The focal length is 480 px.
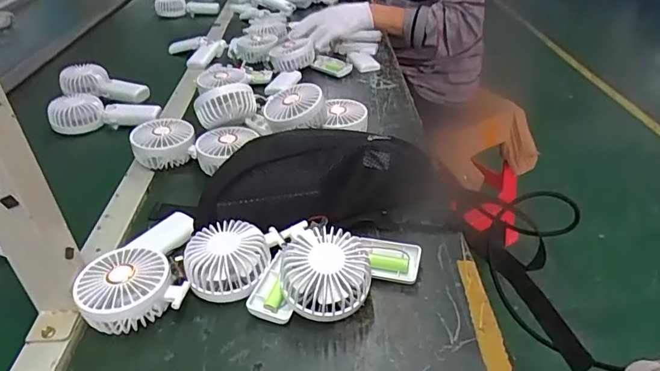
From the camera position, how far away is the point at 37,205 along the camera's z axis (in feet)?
1.378

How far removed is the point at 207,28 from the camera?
120.0 cm

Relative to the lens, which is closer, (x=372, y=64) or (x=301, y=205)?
(x=301, y=205)

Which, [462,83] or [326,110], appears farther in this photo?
[462,83]

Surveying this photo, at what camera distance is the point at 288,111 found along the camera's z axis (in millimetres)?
641

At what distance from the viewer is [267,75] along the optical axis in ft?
2.966

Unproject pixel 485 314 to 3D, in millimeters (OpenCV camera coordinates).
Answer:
(144, 120, 444)

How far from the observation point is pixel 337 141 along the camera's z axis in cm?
56.1

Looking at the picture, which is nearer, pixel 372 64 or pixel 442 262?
pixel 442 262

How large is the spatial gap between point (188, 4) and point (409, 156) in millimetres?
1071

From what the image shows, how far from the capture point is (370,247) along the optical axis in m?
0.502

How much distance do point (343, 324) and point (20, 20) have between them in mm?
1484

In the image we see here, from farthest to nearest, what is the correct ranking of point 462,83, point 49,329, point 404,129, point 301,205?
point 462,83 → point 404,129 → point 301,205 → point 49,329

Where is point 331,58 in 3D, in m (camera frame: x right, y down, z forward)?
(0.003, -0.254, 0.956)

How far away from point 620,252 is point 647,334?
0.754ft

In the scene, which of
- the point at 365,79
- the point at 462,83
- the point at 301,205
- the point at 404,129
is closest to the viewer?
the point at 301,205

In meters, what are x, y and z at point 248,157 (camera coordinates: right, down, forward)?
(-0.104, -0.036, 0.609)

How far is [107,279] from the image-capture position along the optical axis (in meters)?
0.458

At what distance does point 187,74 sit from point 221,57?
10.8 centimetres

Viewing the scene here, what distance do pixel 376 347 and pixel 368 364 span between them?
0.065 feet

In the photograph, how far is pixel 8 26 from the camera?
140.0cm

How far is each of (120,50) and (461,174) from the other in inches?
39.82

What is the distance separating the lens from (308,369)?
0.416 meters
